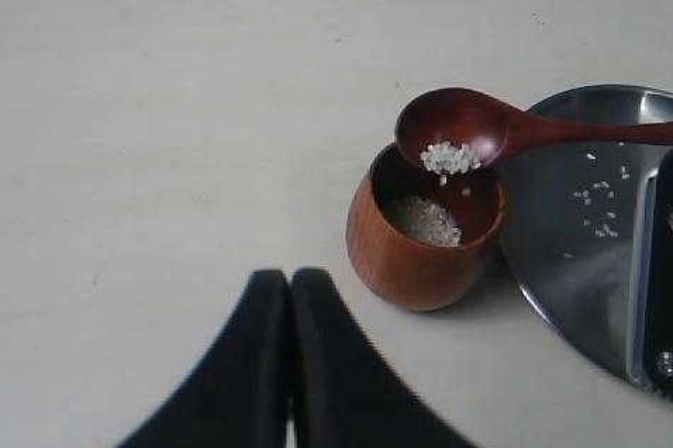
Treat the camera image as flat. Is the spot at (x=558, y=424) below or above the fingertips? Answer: Below
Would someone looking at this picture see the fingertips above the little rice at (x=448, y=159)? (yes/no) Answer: No
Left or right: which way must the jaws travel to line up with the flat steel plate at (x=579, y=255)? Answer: right
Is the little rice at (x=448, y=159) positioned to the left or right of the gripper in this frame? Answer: right
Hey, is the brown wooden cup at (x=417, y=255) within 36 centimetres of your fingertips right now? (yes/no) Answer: Yes
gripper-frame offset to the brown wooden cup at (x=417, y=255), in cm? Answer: 6.3 to the right, 9.4 down, 18.5 forward
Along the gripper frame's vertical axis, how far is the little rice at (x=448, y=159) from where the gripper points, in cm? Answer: 5.7 down
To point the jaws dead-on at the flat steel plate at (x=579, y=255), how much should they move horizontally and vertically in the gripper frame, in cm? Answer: 17.3 to the right, 13.6 down
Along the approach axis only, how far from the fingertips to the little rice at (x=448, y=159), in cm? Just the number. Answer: 21.3
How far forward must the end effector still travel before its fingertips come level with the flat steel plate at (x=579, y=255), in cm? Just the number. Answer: 25.6
